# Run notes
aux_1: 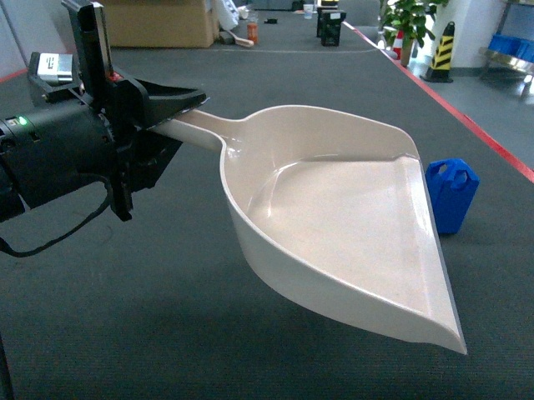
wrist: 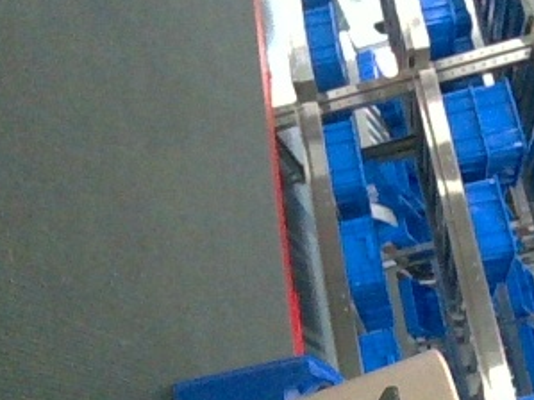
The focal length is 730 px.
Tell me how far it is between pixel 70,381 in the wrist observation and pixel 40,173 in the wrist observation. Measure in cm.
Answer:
9.8
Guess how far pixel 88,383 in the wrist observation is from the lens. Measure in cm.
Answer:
35.2
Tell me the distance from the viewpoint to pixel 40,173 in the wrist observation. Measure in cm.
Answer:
36.0
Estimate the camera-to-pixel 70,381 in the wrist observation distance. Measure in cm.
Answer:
34.1
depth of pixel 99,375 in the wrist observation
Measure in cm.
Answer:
36.2
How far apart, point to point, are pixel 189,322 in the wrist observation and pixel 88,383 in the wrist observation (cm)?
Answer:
13.3
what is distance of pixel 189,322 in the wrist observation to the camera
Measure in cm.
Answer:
48.1
